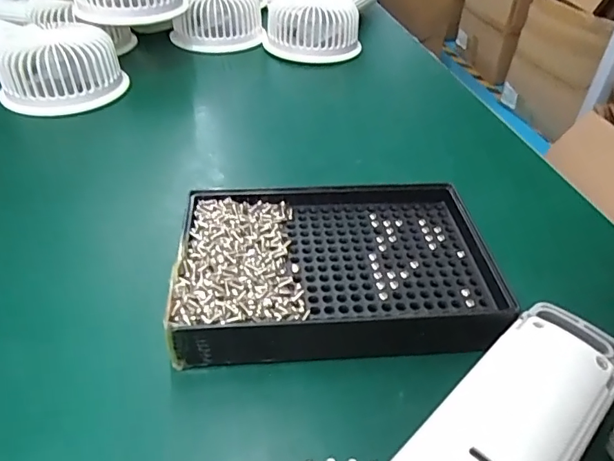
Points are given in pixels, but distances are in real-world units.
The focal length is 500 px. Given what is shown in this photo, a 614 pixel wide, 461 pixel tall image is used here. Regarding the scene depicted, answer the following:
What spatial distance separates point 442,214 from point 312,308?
0.095 metres

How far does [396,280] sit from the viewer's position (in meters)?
0.221

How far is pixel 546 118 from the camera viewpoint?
1.756 m

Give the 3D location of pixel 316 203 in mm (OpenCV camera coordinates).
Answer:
(5, -14, 259)

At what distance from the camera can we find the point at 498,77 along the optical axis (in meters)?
2.044

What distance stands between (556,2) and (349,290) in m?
1.908

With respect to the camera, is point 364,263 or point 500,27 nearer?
point 364,263

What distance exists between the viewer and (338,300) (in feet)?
0.693

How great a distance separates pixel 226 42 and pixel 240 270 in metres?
0.299

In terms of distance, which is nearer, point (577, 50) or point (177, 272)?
point (177, 272)

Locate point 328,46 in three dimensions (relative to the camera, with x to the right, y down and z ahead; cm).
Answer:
(1.9, -16.0, 43.3)

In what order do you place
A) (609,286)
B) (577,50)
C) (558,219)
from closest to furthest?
(609,286) < (558,219) < (577,50)

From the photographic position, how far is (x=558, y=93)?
5.708 feet

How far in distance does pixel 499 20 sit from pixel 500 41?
4.69 inches

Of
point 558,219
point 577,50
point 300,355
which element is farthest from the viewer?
point 577,50

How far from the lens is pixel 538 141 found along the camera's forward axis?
1.714 meters

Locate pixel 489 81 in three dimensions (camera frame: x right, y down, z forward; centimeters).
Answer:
(74.9, -61.2, 204.3)

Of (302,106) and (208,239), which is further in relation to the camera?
(302,106)

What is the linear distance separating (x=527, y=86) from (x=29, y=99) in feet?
5.876

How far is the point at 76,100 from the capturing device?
1.148 feet

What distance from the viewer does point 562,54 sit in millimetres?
1747

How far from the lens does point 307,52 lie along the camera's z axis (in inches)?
16.86

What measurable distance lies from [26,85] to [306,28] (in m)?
0.228
